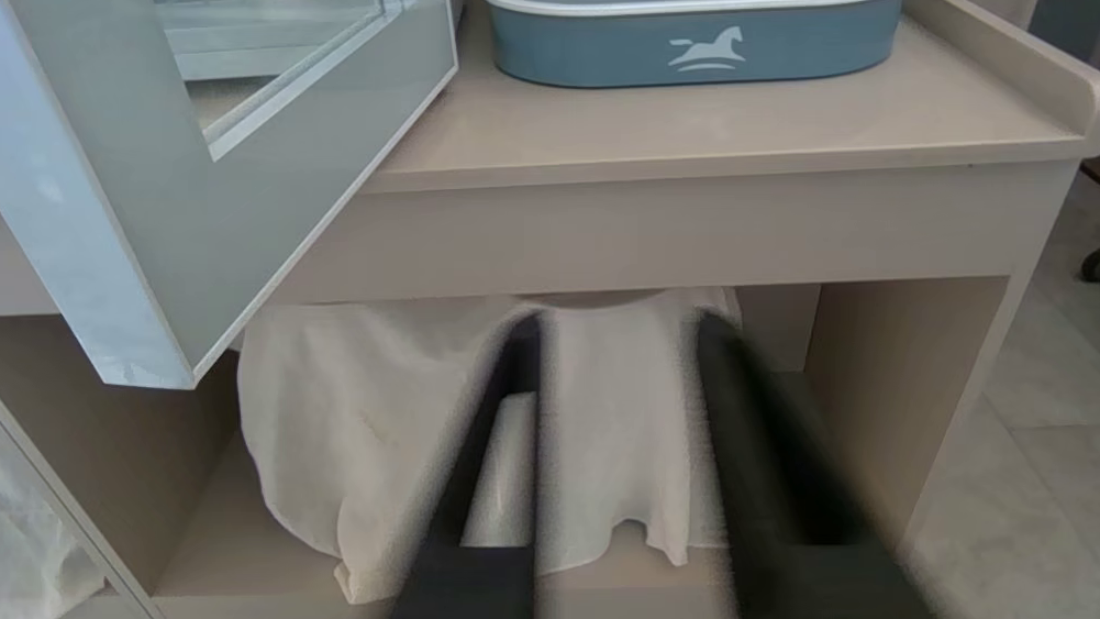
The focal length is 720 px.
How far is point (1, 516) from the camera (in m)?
0.800
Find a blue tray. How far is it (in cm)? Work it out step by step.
Position in the image: (698, 24)
Opposite edges: (493, 29), (896, 29)
Span in the image = 896 − 493 = 403 px
True span ≈ 31.7 cm
Depth = focal length × true span / span in the image = 720 × 31.7 / 403 = 56.6 cm
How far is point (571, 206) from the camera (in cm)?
48.4
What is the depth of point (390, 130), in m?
0.445
